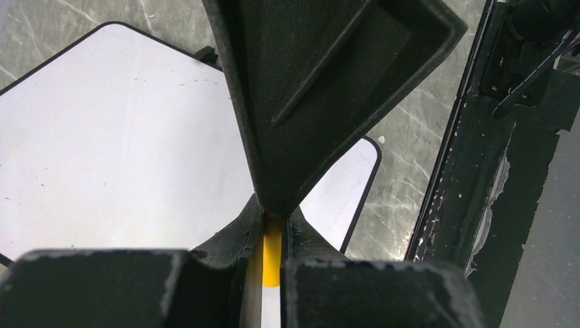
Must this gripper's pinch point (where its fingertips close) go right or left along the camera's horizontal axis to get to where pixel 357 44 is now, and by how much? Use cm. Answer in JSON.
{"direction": "right", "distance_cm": 2.5}

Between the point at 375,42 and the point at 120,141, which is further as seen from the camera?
the point at 120,141

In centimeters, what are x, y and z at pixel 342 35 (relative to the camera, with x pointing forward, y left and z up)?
(7.6, -1.4, 3.3)

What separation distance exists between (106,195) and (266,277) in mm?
235

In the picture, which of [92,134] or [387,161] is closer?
[92,134]

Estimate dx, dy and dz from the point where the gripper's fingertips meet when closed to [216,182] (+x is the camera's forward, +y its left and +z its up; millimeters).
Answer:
(161, 70, 0)

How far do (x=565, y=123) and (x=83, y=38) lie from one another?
616 millimetres

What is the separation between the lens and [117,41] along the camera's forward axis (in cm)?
39.1

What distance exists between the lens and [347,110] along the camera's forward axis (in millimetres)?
90

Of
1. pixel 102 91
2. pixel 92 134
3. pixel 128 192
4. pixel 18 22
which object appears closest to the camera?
pixel 128 192

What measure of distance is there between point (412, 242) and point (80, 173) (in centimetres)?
38.9

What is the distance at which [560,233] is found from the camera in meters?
0.35

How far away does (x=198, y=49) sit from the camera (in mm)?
429

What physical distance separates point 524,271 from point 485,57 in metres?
0.27

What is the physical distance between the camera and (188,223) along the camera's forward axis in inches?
11.21

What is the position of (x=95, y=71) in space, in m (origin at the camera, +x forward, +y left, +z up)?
(0.362, 0.240, 0.117)

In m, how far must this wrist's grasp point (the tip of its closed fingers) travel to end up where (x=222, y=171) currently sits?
0.18

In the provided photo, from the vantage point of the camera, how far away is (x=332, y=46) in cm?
7.7

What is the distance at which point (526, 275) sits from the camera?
35.3cm

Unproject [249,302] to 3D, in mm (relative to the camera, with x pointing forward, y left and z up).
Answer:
(93, 13, -43)

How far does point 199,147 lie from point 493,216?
14.27 inches

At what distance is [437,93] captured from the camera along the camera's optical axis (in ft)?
1.24

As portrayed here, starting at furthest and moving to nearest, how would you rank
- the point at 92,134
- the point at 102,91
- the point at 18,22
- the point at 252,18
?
the point at 18,22 → the point at 102,91 → the point at 92,134 → the point at 252,18

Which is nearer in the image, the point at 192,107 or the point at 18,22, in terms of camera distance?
the point at 192,107

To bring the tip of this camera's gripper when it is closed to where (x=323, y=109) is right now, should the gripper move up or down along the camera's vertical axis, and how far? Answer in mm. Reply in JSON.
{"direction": "up", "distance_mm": 35}

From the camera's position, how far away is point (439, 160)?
0.38 metres

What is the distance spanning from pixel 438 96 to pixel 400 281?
40.2 centimetres
